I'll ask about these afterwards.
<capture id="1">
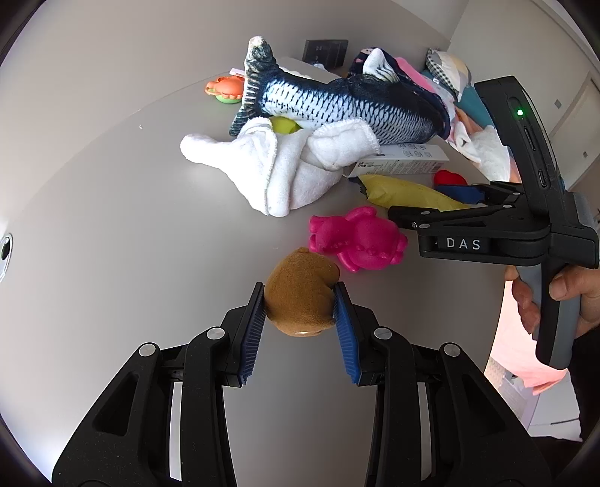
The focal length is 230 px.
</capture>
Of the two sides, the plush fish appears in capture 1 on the right.
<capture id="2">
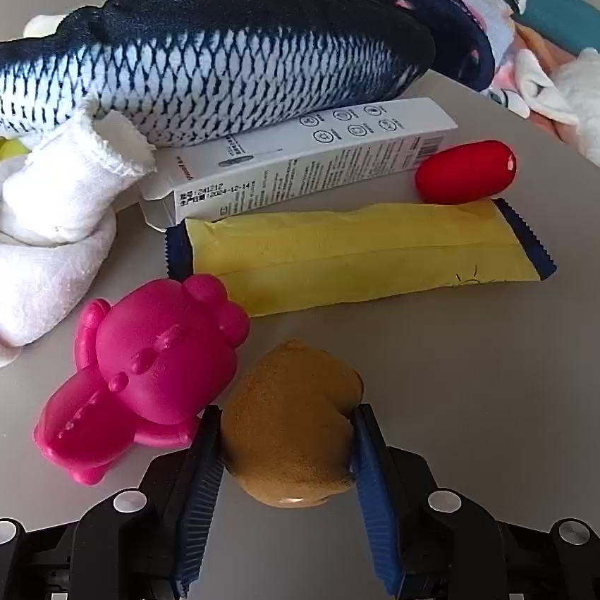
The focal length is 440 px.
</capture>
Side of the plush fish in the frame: left.
